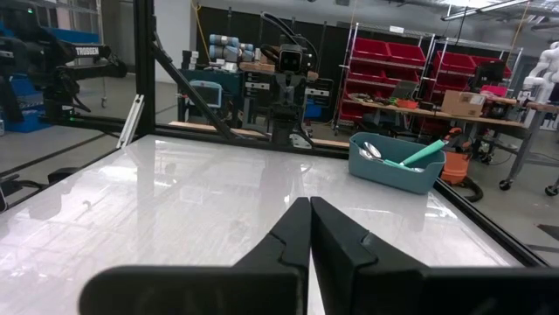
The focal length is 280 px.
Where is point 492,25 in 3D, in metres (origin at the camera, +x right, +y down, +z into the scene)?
(3.243, -2.032, 4.295)

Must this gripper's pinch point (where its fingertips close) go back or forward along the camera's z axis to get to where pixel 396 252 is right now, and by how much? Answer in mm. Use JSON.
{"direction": "back", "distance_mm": 45}

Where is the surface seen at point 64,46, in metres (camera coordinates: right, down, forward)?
(-0.472, -0.242, 0.608)

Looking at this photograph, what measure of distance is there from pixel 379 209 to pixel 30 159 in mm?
2974

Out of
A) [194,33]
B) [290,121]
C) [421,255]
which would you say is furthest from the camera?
[194,33]

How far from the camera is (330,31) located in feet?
12.578

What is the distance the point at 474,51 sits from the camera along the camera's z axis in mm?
4053

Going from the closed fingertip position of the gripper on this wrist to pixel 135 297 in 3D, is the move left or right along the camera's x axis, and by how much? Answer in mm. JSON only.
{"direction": "left", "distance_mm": 29}

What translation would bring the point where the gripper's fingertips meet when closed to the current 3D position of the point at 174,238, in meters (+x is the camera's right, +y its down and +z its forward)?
(-0.143, 0.081, 0.240)

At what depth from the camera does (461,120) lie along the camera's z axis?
119.47 inches

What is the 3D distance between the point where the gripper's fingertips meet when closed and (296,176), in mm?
484

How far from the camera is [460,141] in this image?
9.482 ft

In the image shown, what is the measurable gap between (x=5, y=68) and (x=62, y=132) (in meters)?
3.271

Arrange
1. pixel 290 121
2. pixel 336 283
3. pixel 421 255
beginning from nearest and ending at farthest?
pixel 336 283, pixel 421 255, pixel 290 121

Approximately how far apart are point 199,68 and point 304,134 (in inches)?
83.44

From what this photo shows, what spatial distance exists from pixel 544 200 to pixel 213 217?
373.1 cm

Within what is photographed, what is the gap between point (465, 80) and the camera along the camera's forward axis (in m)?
3.615

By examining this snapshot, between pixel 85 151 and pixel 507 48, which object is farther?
pixel 507 48

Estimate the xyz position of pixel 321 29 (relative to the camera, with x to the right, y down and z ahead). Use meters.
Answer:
(0.584, -1.843, 4.032)

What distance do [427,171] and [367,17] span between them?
14.351 feet

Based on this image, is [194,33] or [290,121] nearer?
[290,121]

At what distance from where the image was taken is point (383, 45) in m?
3.506

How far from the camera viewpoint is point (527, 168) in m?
3.824

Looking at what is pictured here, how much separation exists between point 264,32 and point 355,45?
1.157m

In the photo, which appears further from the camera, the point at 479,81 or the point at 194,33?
the point at 194,33

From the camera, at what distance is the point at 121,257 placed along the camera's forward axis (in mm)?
306

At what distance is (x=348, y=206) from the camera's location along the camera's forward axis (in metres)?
0.491
